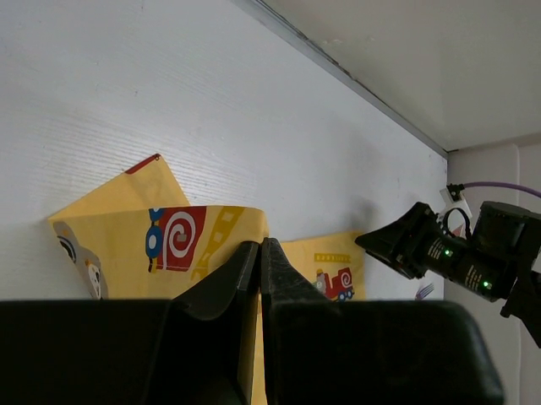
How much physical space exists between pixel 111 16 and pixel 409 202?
2.036ft

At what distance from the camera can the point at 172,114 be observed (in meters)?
0.339

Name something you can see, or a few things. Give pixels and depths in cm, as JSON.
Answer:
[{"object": "cloth", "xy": [127, 219], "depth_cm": 21.0}]

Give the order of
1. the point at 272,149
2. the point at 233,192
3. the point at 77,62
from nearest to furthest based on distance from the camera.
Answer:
the point at 77,62
the point at 233,192
the point at 272,149

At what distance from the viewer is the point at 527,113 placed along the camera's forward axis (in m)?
0.680

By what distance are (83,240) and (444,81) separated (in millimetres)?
626

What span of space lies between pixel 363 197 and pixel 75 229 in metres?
0.455

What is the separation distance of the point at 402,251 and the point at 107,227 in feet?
1.301

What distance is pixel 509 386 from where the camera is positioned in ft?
2.438

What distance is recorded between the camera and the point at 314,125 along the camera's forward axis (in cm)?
49.4

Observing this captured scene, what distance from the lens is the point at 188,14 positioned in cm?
35.9

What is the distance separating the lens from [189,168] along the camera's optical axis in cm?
34.9

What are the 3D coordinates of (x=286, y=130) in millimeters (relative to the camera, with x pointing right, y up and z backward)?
(18, 105, -453)

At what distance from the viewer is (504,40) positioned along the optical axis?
479 millimetres

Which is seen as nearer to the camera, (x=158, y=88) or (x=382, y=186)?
(x=158, y=88)

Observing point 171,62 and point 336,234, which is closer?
point 171,62

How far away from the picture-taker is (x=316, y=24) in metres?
0.484

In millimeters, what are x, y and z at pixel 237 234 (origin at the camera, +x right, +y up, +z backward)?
(-16, -12, -146)
